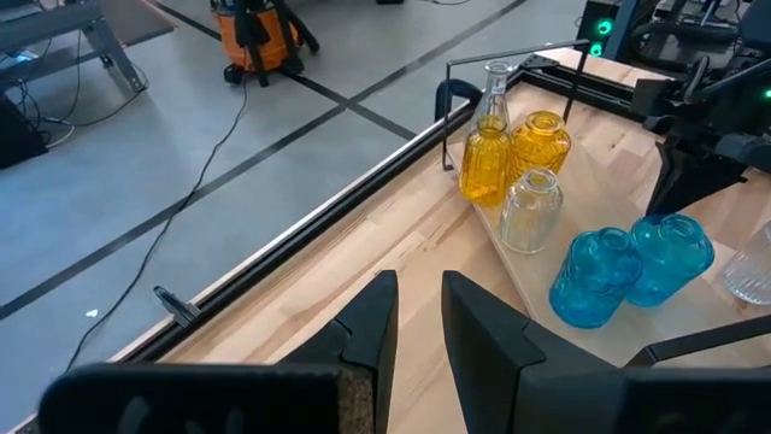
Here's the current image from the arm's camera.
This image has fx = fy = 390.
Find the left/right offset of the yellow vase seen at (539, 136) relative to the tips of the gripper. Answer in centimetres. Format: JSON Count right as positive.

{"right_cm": 17.0}

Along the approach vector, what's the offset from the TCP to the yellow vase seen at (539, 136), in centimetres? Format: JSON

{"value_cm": 37.7}

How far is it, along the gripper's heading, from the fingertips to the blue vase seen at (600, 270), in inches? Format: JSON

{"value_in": 8.2}

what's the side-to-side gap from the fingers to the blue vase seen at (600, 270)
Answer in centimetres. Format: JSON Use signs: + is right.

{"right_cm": 17.5}

